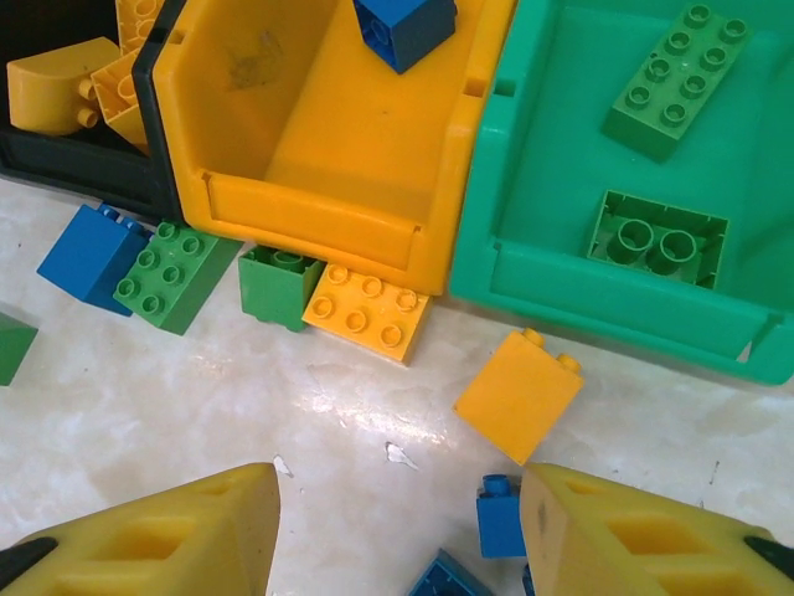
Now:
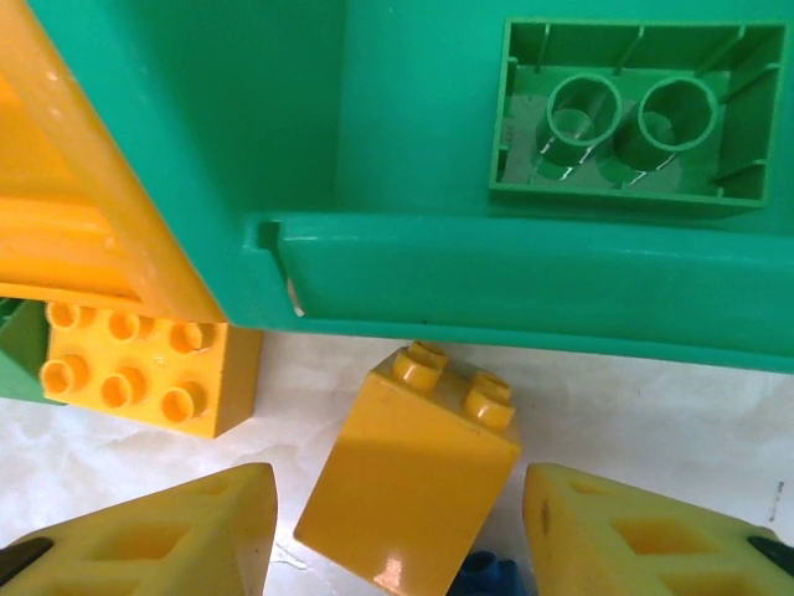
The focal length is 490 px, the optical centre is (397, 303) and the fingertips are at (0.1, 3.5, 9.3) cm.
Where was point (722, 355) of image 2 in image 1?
[690, 350]
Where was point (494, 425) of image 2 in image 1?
[572, 368]
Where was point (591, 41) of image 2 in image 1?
[642, 208]
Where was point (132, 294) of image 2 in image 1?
[398, 266]
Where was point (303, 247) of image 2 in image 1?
[512, 257]
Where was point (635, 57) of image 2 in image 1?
[661, 221]
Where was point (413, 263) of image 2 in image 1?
[557, 274]
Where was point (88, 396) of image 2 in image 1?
[336, 322]
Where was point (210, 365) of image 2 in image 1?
[410, 320]
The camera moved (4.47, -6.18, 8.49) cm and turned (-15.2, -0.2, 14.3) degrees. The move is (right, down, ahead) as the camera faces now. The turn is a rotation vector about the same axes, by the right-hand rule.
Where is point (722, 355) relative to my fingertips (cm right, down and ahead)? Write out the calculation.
Same point in image 1: (690, 350)
Lens distortion: small
Without the rotation = (690, 350) rotated by (15.2, 0.2, -14.3) degrees = (687, 143)
Parallax in y = 143 - 355 = -212 px
Pixels from centre = 143 - 303 = -160 px
Depth = (focal length * move down - pixels from centre * move ahead) / parallax = (490 * (-6.18) - (-160) * 8.49) / (-212) = (-3028.2 - (-1358.4)) / (-212) = -1669.8 / (-212) = 7.9 cm
Right of the camera = (x - centre x) * depth / focal length = (722 - 397) * 7.9 / 490 = 5.2 cm
Down from the camera = (y - centre y) * depth / focal length = (355 - 303) * 7.9 / 490 = 0.8 cm
Offset = (right, down, depth) - fingertips = (5.2, 0.8, 7.9) - (0.1, 3.5, 9.3) = (5.1, -2.7, -1.4) cm
Between the fingers? no
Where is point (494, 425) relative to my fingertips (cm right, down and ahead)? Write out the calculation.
Same point in image 1: (572, 368)
Lens distortion: small
Without the rotation = (572, 368) rotated by (15.2, 0.2, -14.3) degrees = (570, 192)
Parallax in y = 192 - 425 = -233 px
Pixels from centre = 192 - 303 = -111 px
Depth = (focal length * move down - pixels from centre * move ahead) / parallax = (490 * (-6.18) - (-111) * 8.49) / (-233) = (-3028.2 - (-942.39)) / (-233) = -2085.81 / (-233) = 9.0 cm
Right of the camera = (x - centre x) * depth / focal length = (494 - 397) * 9.0 / 490 = 1.8 cm
Down from the camera = (y - centre y) * depth / focal length = (425 - 303) * 9.0 / 490 = 2.2 cm
Offset = (right, down, depth) - fingertips = (1.8, 2.2, 9.0) - (0.1, 3.5, 9.3) = (1.7, -1.3, -0.3) cm
Between the fingers? maybe
